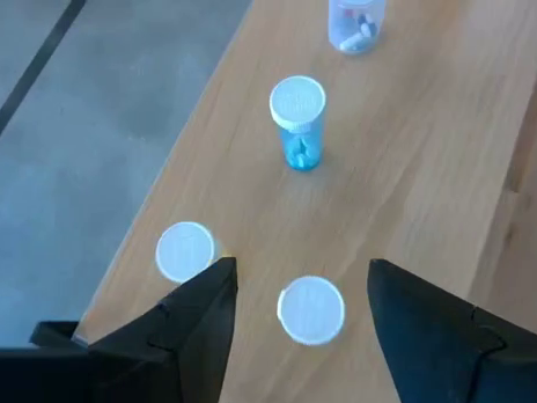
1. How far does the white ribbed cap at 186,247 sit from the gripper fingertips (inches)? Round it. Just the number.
3
